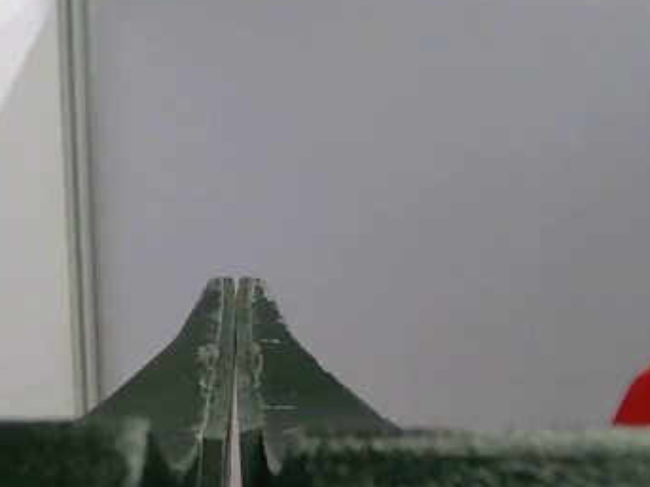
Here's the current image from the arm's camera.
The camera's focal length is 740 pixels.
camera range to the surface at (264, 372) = 0.10 m.
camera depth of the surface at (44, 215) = 0.92 m.
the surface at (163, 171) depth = 0.95 m.
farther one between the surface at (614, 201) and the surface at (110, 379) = The surface at (110, 379).
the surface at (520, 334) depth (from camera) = 0.87 m.
